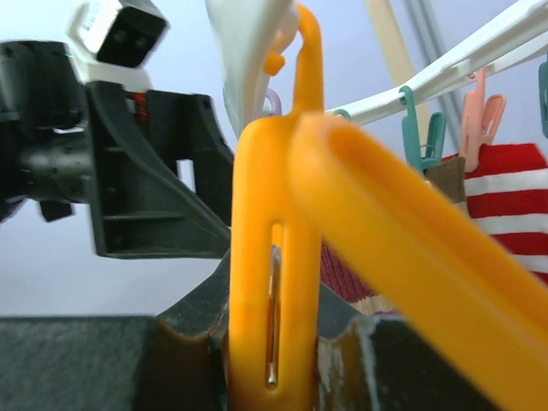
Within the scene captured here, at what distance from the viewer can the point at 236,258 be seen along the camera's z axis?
6.7 centimetres

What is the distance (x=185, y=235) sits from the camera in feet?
0.658

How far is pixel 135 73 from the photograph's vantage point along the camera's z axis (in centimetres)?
25.1

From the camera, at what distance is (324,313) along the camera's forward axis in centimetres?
8.0

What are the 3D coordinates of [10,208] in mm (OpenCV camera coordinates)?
(-209, 2, 288)

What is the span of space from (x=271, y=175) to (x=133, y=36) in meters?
0.215

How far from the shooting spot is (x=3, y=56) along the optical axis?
249 millimetres

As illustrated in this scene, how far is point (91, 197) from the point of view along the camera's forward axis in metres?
0.201

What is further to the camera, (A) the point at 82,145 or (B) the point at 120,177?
(A) the point at 82,145

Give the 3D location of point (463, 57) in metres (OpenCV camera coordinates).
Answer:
(0.122, -0.095, 0.240)

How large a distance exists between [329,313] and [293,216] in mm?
28

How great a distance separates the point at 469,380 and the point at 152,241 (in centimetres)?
19.7

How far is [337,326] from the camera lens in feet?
0.240

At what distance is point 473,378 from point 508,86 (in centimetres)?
66.0

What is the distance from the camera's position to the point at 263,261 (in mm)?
65

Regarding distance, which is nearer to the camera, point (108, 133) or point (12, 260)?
point (108, 133)

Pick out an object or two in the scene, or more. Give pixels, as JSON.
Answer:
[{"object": "orange peg", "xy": [274, 257]}]
